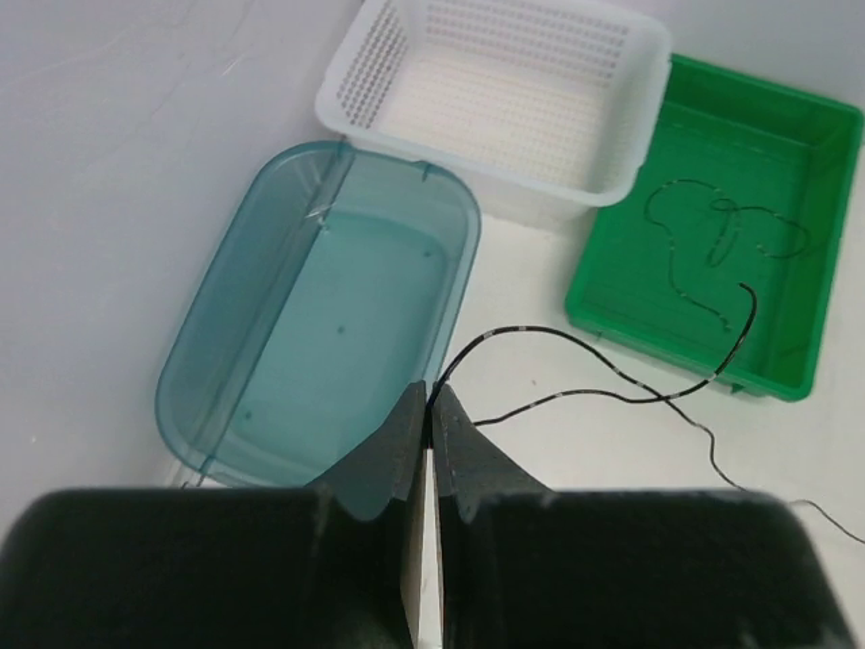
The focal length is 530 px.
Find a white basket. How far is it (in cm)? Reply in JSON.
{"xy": [533, 98], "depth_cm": 68.9}
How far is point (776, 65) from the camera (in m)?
0.599
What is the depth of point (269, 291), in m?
0.615
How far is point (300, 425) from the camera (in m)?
0.568
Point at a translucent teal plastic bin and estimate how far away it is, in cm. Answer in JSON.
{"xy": [326, 307], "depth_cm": 61.2}
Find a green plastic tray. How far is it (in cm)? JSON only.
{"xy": [739, 141], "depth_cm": 65.3}
